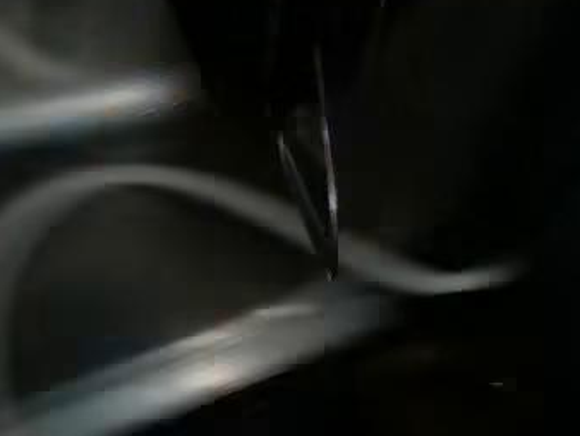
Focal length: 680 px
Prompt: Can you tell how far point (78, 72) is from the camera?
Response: 0.435 m

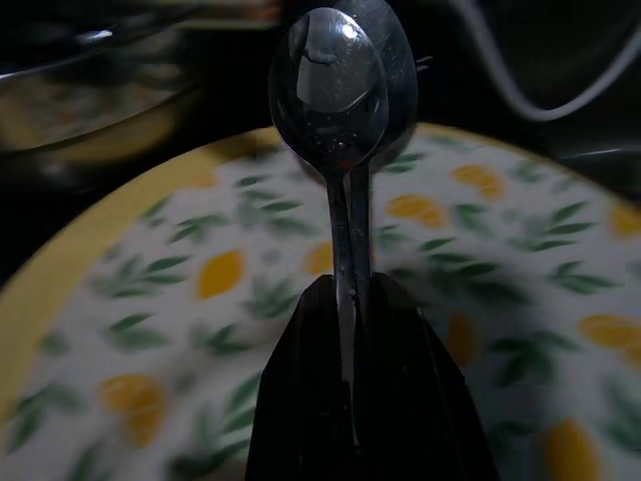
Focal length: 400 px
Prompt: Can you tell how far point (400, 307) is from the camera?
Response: 0.090 m

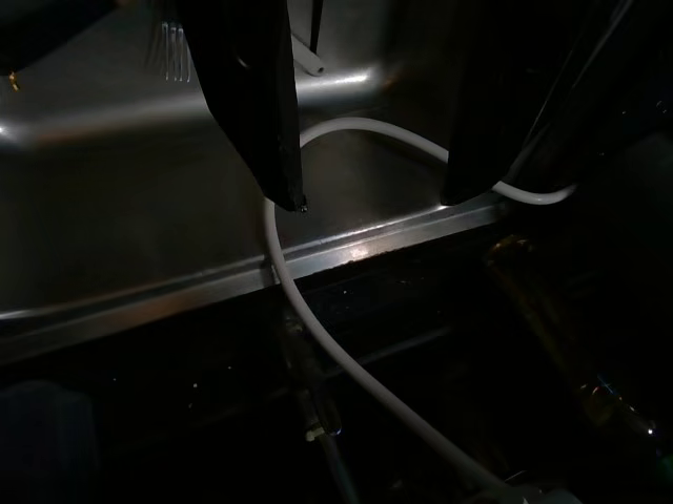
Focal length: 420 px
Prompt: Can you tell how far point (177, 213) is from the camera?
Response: 0.372 m

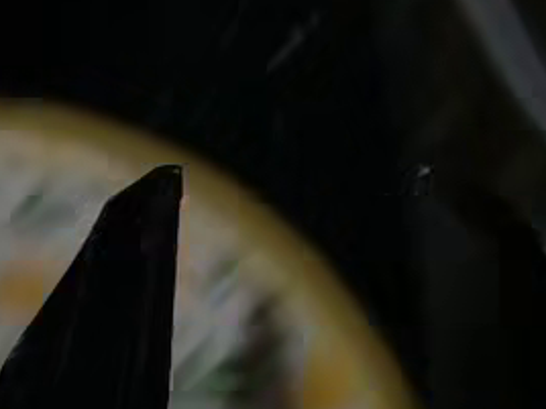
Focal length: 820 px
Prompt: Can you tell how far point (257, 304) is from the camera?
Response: 0.180 m

